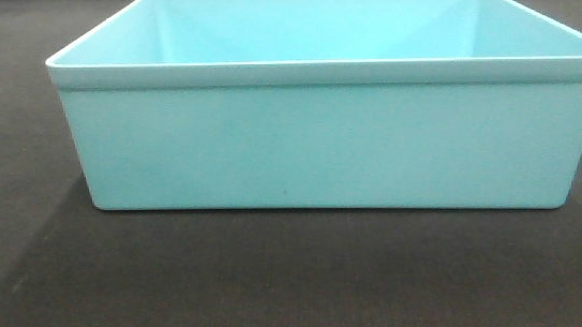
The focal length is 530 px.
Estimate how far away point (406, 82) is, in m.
0.292
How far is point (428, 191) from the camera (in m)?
0.323
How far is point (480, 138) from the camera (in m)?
0.308
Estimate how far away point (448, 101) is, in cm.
29.9
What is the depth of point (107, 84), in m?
0.295
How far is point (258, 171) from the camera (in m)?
0.323
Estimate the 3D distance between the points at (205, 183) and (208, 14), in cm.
24.0
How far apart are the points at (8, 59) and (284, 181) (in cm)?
50.6
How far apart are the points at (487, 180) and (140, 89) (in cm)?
21.2
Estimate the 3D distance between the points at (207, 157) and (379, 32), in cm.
26.3
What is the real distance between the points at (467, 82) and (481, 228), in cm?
9.1
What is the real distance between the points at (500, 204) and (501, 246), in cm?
3.5
